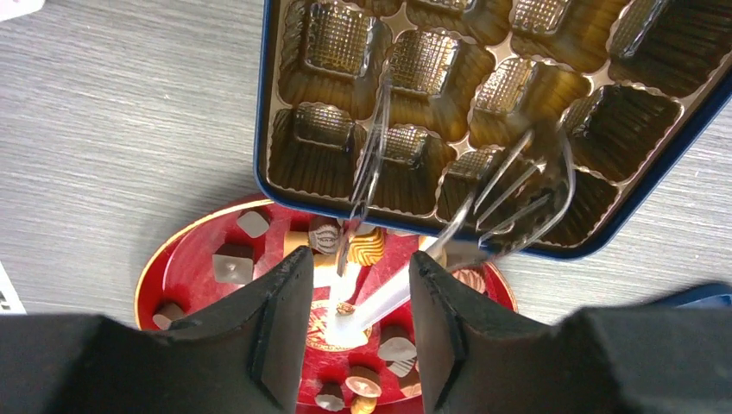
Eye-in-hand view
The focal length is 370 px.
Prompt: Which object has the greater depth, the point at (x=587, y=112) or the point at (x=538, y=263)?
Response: the point at (x=538, y=263)

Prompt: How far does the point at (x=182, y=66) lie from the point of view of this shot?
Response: approximately 20.1 centimeters

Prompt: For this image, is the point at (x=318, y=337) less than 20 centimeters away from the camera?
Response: no

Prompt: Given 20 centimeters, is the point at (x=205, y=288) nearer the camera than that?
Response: no

